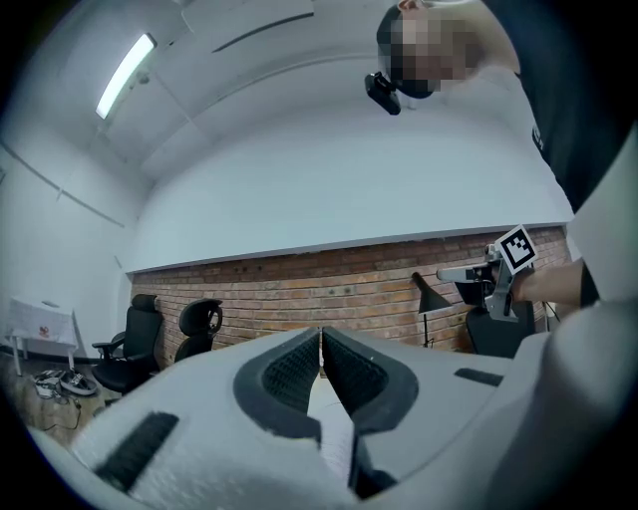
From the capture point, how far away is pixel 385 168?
2.730ft

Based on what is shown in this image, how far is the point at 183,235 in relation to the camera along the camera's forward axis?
104.2 cm

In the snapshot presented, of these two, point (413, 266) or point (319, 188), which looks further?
point (319, 188)

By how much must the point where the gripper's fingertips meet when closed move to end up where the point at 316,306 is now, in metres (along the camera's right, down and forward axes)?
(-0.022, 0.232, 0.681)

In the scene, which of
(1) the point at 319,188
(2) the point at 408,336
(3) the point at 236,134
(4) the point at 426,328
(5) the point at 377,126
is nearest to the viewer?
(4) the point at 426,328

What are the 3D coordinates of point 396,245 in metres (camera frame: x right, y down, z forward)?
(0.443, -0.049, 0.806)

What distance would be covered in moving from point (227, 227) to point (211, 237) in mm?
156

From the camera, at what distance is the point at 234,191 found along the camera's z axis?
3.423ft

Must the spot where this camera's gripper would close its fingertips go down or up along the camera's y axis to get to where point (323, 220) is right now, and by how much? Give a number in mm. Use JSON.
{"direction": "up", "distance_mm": 233}

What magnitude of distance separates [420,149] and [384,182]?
488 millimetres

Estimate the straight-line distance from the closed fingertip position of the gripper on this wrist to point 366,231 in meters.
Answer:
0.675

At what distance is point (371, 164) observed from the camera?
863 mm

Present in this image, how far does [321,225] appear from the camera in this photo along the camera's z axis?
30.84 inches

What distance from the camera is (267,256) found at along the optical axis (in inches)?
37.55

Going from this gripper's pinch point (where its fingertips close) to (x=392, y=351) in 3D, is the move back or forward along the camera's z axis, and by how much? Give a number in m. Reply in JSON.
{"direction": "back", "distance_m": 0.043}

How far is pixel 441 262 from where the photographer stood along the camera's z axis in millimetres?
720

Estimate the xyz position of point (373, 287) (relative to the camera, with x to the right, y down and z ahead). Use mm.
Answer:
(288, 178, 762)

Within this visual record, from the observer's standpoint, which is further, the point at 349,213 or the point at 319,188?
the point at 319,188

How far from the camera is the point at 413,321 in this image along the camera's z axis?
25.96 inches

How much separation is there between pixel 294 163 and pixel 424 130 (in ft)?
3.758

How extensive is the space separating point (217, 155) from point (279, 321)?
1904mm

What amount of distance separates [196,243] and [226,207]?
36.3cm

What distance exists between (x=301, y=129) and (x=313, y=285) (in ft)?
4.554

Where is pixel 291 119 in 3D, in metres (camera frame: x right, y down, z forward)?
(-0.301, -1.482, 1.300)

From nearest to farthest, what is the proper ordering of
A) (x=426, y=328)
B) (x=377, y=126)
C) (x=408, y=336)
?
(x=426, y=328) → (x=408, y=336) → (x=377, y=126)

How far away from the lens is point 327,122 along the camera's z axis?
1140mm

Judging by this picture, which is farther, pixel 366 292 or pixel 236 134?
pixel 236 134
